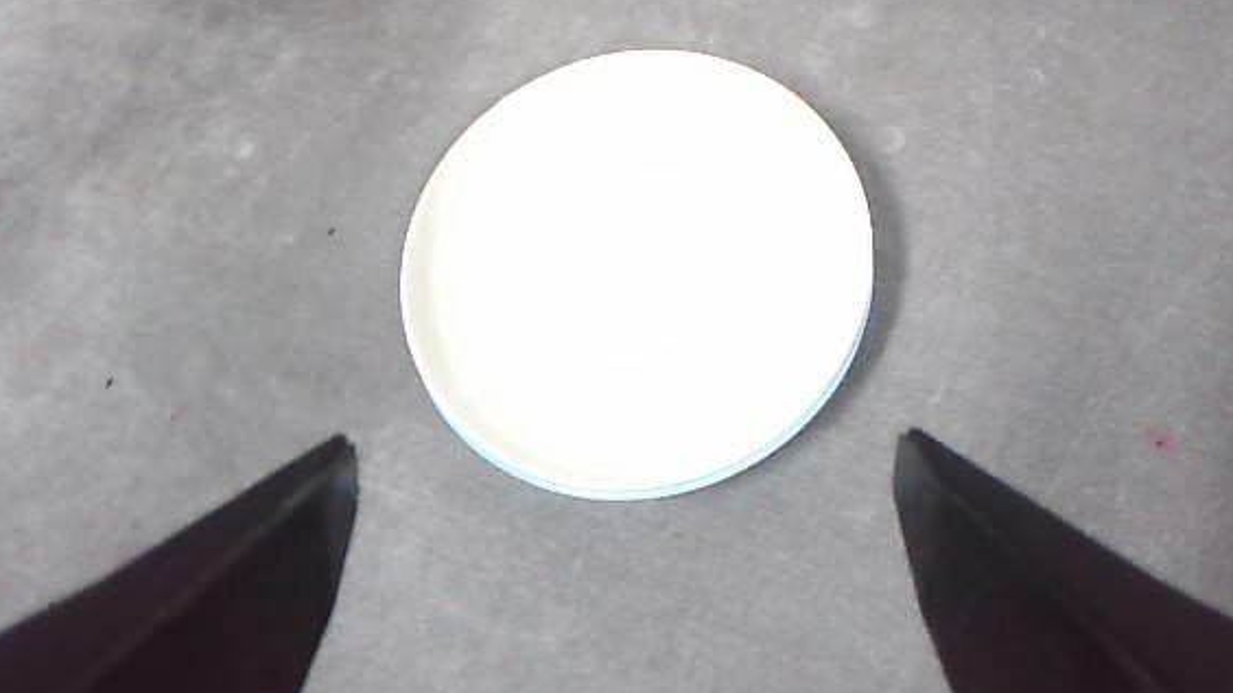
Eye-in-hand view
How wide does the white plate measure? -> 20.8 centimetres
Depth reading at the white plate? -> 44.5 centimetres
